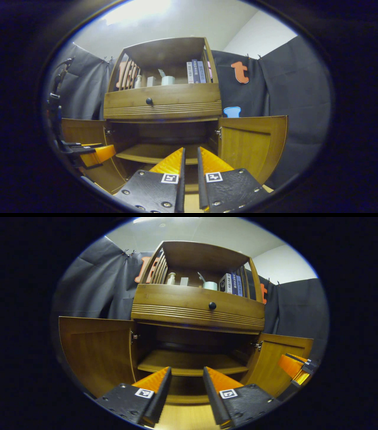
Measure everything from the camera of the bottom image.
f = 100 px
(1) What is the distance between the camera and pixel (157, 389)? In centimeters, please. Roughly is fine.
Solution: 6
